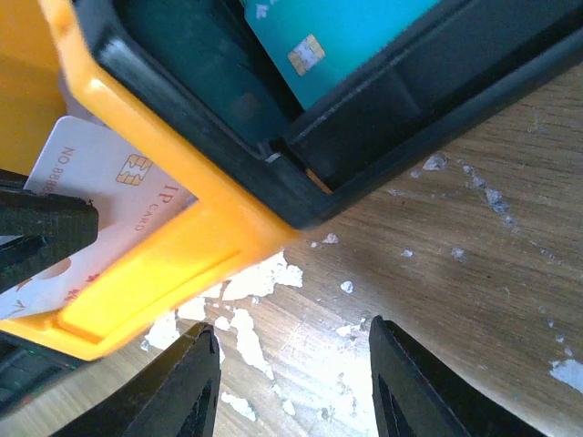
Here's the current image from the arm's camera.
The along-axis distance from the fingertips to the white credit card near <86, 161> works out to 3.5 cm.
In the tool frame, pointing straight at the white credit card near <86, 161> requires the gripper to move up.
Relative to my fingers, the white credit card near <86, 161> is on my left.
